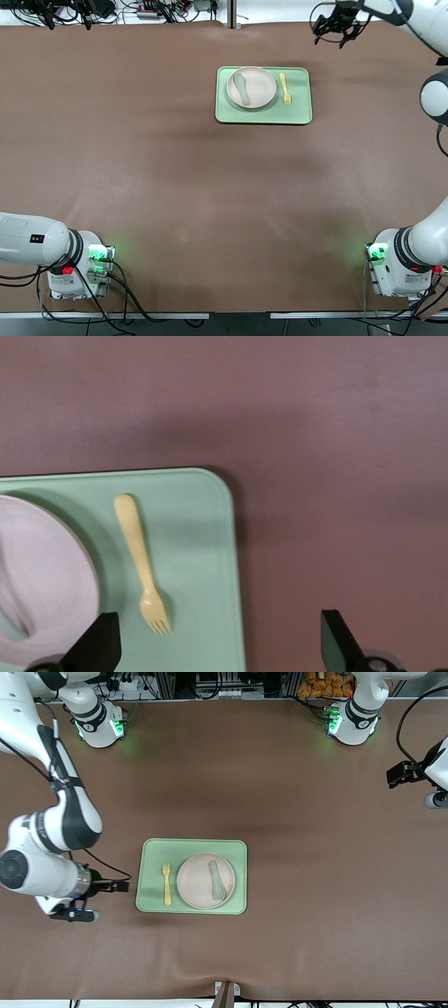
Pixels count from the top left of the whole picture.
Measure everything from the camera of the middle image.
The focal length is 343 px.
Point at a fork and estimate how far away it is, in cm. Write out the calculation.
Location: (141, 563)
Endpoints: (121, 494), (160, 633)
Size in the image = √((160 − 121)² + (633 − 494)²) = 144 px
Physical size ≈ 15.6 cm
Depth = focal length × physical size / size in the image = 343 × 15.6 / 144 = 37.2 cm
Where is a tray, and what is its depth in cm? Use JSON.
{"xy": [197, 543], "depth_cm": 34.1}
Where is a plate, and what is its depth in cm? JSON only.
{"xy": [37, 577], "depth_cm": 37.4}
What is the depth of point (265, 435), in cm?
31.0
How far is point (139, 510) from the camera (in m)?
0.342
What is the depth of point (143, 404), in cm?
31.9
